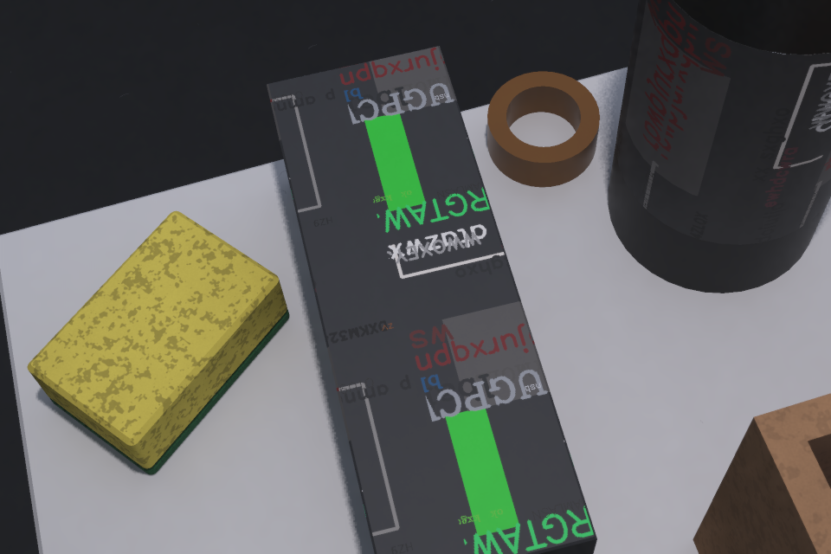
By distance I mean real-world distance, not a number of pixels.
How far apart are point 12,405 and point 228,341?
0.821m

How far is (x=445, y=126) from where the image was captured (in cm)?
47.9

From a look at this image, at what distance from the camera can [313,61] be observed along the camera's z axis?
55.82 inches

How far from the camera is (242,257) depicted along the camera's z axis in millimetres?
497

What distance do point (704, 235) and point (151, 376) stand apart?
21.7cm

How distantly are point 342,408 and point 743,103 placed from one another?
16.6 centimetres

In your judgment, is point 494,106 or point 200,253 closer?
point 200,253

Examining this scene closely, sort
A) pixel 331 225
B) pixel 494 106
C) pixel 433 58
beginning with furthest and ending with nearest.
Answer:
pixel 494 106, pixel 433 58, pixel 331 225

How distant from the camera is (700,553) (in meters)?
0.464

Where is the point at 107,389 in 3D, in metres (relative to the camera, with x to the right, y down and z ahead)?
(-0.115, 0.042, 0.472)

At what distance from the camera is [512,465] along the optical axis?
0.413 metres

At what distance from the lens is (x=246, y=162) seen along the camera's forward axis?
1356 mm

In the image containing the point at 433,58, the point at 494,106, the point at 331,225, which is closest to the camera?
the point at 331,225

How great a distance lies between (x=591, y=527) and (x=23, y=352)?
0.829 ft

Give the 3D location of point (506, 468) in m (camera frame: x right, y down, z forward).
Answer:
(0.030, 0.063, 0.413)

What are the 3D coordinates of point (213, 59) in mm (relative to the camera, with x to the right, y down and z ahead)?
(-229, -246, 1426)

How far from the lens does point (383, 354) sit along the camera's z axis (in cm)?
43.4

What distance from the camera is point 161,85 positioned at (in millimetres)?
1411

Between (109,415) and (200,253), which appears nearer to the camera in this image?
(109,415)

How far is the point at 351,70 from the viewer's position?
494 mm

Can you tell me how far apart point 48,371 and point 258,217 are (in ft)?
0.383

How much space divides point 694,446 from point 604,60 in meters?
0.967

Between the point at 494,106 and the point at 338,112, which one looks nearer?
the point at 338,112
